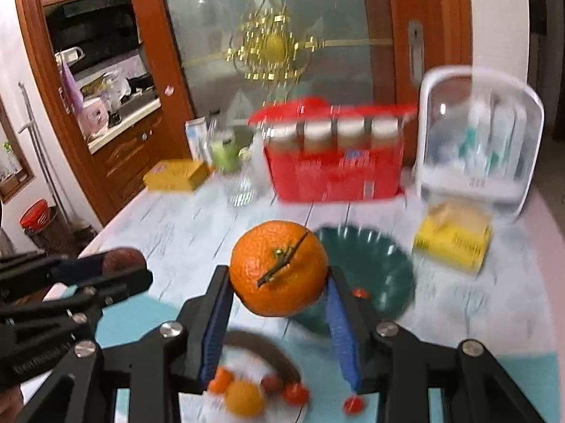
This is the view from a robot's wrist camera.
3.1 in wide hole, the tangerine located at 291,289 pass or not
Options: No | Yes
Yes
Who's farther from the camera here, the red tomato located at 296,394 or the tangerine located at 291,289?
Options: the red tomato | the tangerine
the red tomato
